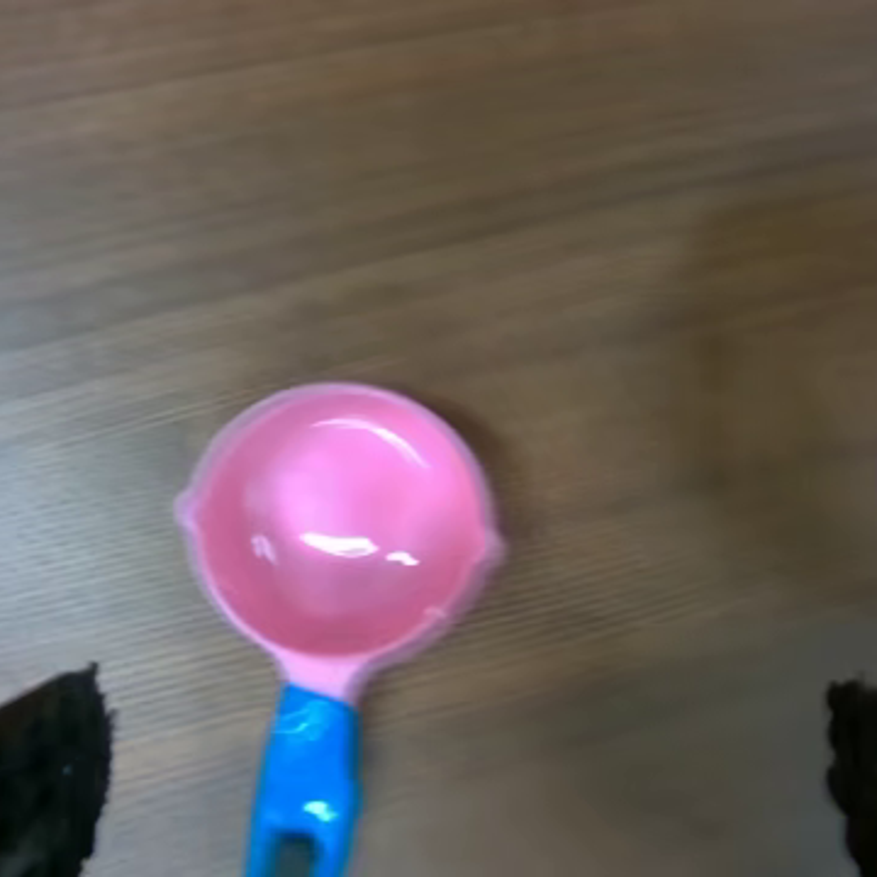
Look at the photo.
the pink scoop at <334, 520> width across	7 cm
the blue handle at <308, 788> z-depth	21 cm
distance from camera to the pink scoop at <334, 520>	22 cm
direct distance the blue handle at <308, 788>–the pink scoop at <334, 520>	7 cm
